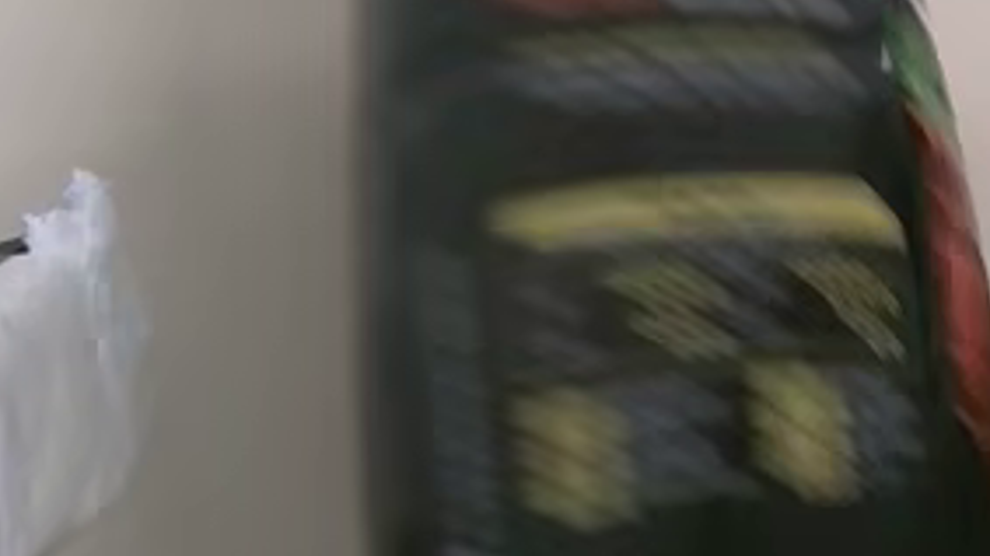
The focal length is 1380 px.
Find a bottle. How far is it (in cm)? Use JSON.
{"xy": [701, 526], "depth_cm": 9.5}
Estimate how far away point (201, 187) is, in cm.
19.6
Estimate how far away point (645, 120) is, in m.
0.109
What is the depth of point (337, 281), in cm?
19.3
